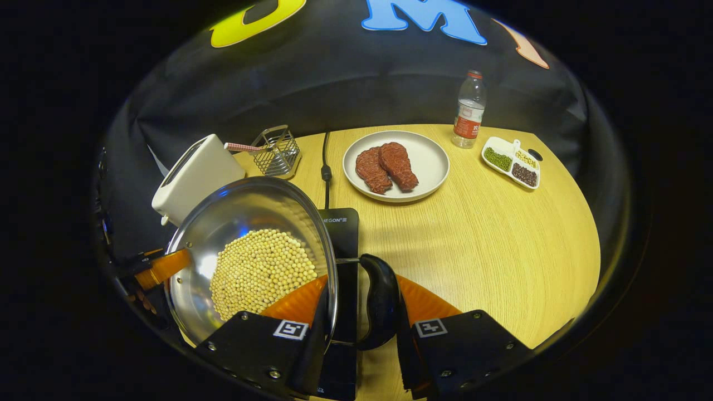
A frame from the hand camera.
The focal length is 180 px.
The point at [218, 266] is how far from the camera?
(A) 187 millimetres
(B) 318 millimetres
A
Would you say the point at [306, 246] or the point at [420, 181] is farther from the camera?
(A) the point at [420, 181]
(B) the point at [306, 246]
A
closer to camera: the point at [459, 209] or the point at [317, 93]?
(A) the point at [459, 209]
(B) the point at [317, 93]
A
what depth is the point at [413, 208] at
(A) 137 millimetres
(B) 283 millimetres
B
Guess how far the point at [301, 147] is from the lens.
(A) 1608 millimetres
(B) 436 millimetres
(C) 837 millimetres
B
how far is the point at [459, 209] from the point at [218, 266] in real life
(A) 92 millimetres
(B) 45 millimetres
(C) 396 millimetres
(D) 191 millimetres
C
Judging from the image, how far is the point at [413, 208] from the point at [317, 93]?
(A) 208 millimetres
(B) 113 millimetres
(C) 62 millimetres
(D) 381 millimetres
D
